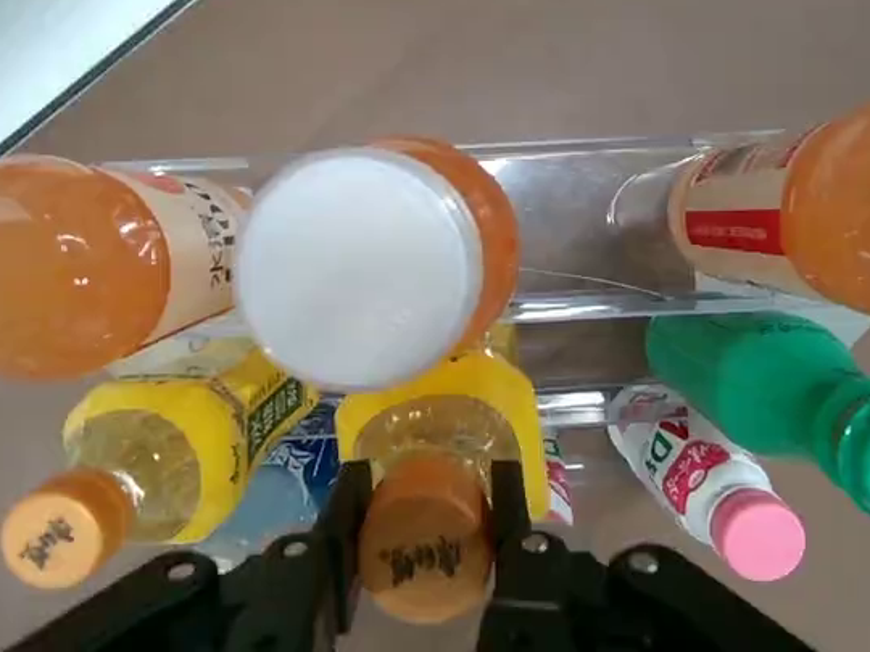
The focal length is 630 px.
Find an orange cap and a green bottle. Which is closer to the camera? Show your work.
Orange cap: at (60, 532), depth ≈ 17.5 cm
Green bottle: at (766, 374), depth ≈ 25.6 cm
Depths: 17.5 < 25.6
Answer: orange cap
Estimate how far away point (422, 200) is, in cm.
9.5
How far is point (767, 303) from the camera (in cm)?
28.3
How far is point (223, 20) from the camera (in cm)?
46.6
